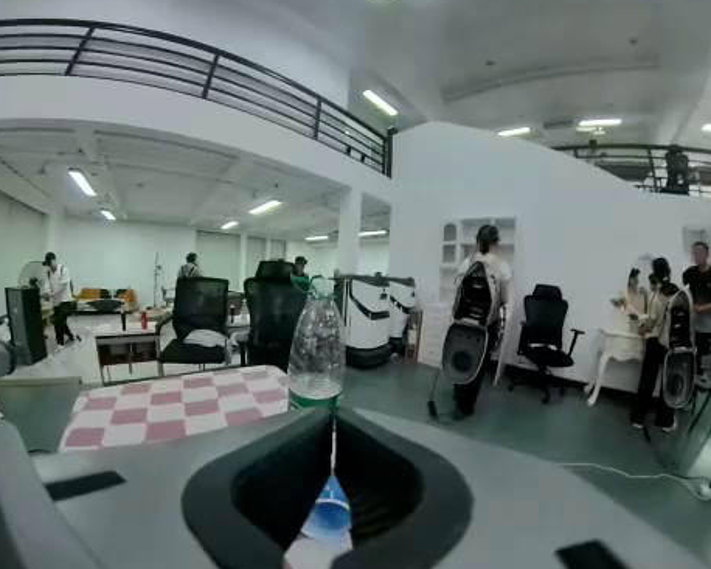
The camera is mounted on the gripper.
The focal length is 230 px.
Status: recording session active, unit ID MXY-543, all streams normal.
Prompt: Where along the depth axis is pixel x=194, y=303, counting from the camera? (in feet) Roughly is fine.
Response: Roughly 6 ft.

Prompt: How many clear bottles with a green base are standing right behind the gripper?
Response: There is one.

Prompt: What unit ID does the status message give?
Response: The unit ID is MXY-543.

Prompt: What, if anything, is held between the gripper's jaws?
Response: Something blue and white shows between the jaws, but it isn't clear whether it is being gripped.

Prompt: Which one's nearer, pixel x=409, y=146 or pixel x=548, y=252?
Response: The nearer one is pixel x=548, y=252.

Prompt: Distance from camera: which is greater, the spot @ x=326, y=512 or pixel x=298, y=142?
Response: The more distant is pixel x=298, y=142.

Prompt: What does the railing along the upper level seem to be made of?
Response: It seems to be made of dark-painted metal.

